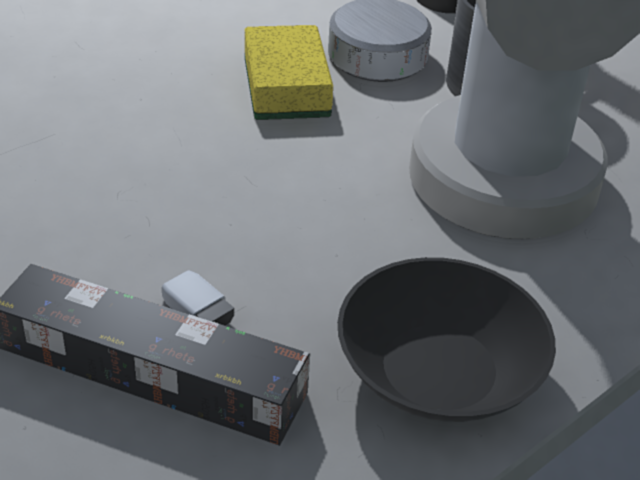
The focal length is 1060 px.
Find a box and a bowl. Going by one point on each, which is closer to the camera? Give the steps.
Box: pixel (155, 352), depth ≈ 58.7 cm
Bowl: pixel (446, 338), depth ≈ 64.9 cm
Compare the depths: 58.7 < 64.9
Closer to the camera: box
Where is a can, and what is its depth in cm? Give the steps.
Pixel: (379, 39)
Edge pixels: (328, 41), (430, 41)
Span in the image = 430 - 328 = 102 px
Real span ≈ 8.4 cm
Distance = focal length · real span / span in the image = 1060 · 8.4 / 102 = 87.3 cm
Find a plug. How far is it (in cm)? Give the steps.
Pixel: (197, 298)
Edge pixels: (163, 284), (233, 307)
Span in the image = √((233 - 163)² + (307 - 284)²) = 74 px
Real span ≈ 4.7 cm
Distance = focal length · real span / span in the image = 1060 · 4.7 / 74 = 67.3 cm
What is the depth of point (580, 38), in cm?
63.6
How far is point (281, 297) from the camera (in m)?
0.68
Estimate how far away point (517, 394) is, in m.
0.60
